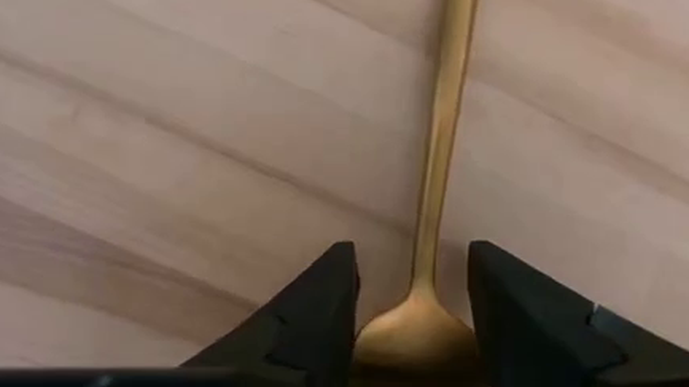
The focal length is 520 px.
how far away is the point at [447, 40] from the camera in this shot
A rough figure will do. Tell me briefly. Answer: The point at [447, 40] has a depth from the camera of 10 centimeters.
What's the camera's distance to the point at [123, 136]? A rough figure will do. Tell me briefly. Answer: Along the camera's viewing axis, the point at [123, 136] is 10 centimeters out.
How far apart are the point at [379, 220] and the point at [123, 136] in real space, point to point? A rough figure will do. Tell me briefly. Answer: A string stretched from the point at [379, 220] to the point at [123, 136] would measure 5 centimeters.
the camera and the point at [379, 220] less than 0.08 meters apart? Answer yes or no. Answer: no
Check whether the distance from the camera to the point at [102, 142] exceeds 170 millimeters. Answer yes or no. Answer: no
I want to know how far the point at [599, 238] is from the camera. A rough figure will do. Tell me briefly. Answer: The camera is separated from the point at [599, 238] by 10 centimeters.
